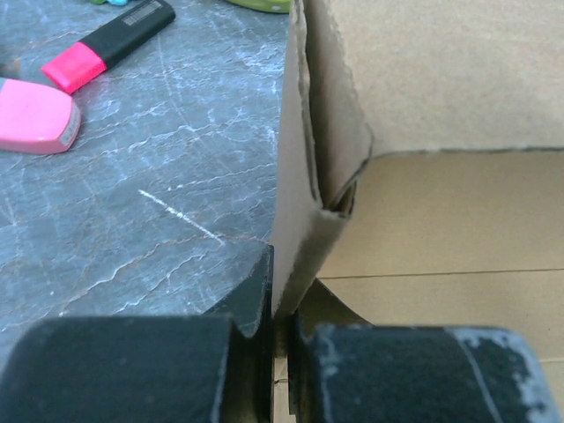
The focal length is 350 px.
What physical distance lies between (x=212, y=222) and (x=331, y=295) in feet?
0.49

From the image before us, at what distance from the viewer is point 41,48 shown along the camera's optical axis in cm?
25.2

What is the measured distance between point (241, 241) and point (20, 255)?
133mm

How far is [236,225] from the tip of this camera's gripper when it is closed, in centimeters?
8.8

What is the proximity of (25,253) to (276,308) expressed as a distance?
7.84 inches

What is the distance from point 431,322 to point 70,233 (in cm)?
22.9

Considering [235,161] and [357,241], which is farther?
[235,161]

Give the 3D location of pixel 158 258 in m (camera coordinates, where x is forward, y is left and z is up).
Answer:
(0.217, 0.081, -0.029)

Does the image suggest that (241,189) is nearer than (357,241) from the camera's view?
No

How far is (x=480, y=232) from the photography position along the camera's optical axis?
176 mm

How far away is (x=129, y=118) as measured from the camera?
9.62 inches

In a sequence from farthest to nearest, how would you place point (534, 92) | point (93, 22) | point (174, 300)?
point (93, 22) > point (174, 300) > point (534, 92)

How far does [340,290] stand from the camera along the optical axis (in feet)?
0.70

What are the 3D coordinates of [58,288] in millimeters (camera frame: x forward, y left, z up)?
(204, 136, -45)

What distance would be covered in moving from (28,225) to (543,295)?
12.72 inches

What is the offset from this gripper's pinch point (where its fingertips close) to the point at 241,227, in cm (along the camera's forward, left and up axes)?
(8.1, 2.8, 0.9)

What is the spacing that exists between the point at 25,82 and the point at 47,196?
0.07 meters

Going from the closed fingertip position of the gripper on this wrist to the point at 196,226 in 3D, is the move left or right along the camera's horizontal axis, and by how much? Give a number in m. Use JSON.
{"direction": "left", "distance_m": 0.058}

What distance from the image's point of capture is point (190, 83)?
26.0 centimetres

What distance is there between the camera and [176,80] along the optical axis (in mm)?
260

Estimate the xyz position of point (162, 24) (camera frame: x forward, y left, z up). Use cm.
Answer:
(26.6, 9.7, 14.7)

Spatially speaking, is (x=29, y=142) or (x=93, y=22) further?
(x=93, y=22)

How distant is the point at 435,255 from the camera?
19.3 cm

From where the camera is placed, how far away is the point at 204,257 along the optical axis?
0.725 feet

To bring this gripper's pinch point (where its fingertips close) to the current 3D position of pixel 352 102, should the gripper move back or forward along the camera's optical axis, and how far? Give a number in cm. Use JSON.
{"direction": "back", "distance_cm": 10.0}

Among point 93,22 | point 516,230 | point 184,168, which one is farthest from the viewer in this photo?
point 93,22

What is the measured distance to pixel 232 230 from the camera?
0.23 metres
